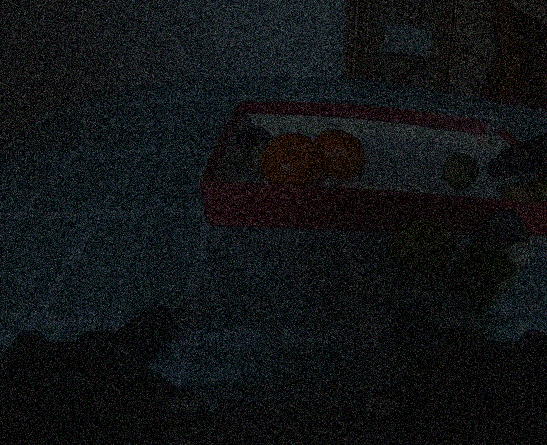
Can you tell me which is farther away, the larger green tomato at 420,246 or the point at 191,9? point at 191,9
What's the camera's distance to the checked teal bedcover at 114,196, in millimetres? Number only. 247
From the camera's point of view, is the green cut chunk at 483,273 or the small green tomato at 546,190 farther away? small green tomato
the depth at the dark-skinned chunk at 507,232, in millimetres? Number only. 167
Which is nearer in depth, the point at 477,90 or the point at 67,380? point at 67,380
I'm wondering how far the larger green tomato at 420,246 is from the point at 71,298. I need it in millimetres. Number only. 194
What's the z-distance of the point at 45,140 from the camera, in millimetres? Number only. 369
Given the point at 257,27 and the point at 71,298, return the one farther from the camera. point at 257,27
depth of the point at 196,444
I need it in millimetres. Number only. 48
